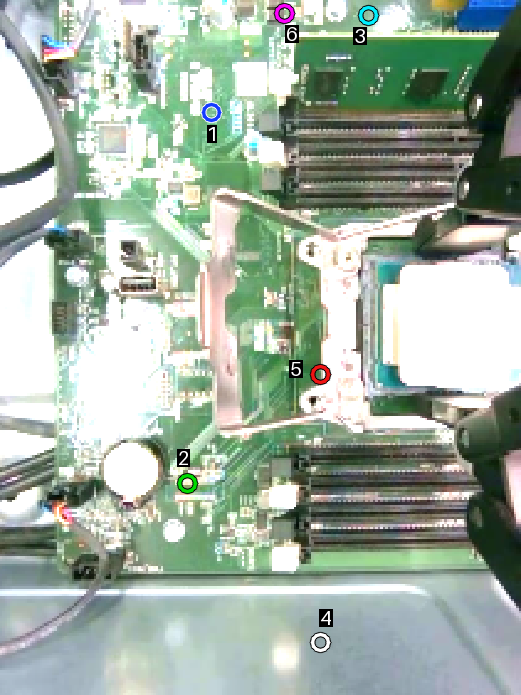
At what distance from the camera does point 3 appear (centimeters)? 16.2 cm from the camera.
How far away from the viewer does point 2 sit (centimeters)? 15.8 cm or so.
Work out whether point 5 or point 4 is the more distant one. point 5
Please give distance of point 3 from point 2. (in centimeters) About 18.9 cm.
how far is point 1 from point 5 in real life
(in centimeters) That's roughly 10.7 cm.
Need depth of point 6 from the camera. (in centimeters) 16.2 cm.
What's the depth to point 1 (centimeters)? Roughly 16.2 cm from the viewpoint.
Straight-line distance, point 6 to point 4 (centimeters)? Straight line: 21.6 cm.
